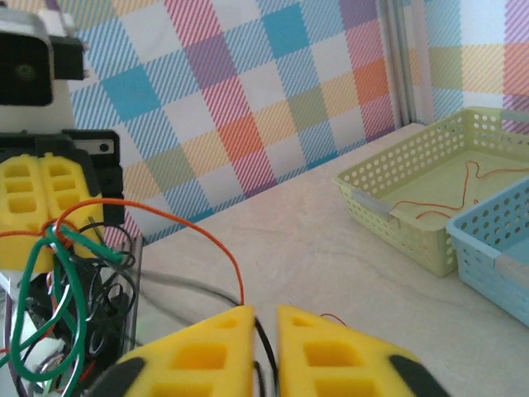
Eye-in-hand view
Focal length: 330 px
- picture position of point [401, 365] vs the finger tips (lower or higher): lower
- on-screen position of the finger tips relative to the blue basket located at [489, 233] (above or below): below
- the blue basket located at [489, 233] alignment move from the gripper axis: 25.7 centimeters right, 12.3 centimeters down
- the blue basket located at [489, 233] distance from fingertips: 37.4 centimeters
